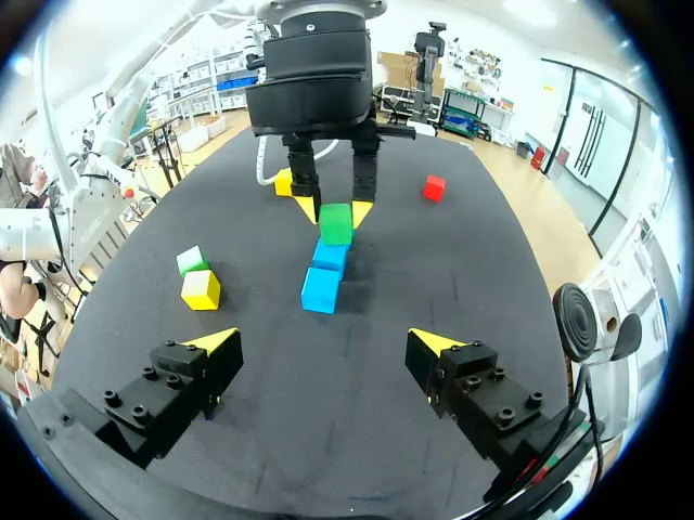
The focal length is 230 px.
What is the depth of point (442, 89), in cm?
269.8
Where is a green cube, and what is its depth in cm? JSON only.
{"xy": [336, 216], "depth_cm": 21.9}
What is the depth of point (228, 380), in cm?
8.1
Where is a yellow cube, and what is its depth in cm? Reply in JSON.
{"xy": [201, 289], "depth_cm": 19.0}
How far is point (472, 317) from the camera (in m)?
0.208
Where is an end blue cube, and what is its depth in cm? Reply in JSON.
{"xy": [321, 284], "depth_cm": 20.2}
